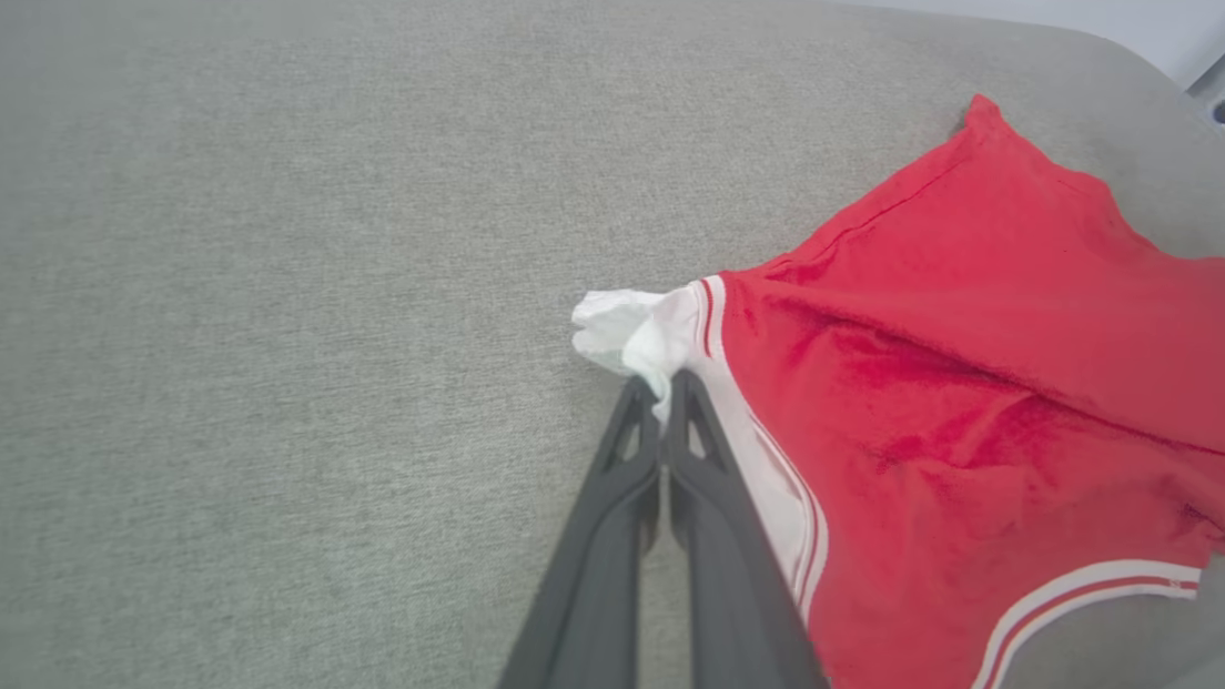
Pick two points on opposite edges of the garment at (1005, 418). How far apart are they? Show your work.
Physical size: about 22.3 cm
Edge pixels: (853, 203), (1130, 593)
Size in the image = sqrt((1130 - 853)^2 + (593 - 203)^2) = 478 px
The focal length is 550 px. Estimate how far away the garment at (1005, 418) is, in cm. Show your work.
Distance = focal length * physical size / size in the image = 550 * 22.3 / 478 = 25.7 cm
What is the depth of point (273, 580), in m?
0.170
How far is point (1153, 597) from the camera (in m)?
0.242
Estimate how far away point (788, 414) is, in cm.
22.8
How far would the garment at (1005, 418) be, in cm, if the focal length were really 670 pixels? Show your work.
Distance = focal length * physical size / size in the image = 670 * 22.3 / 478 = 31.3 cm
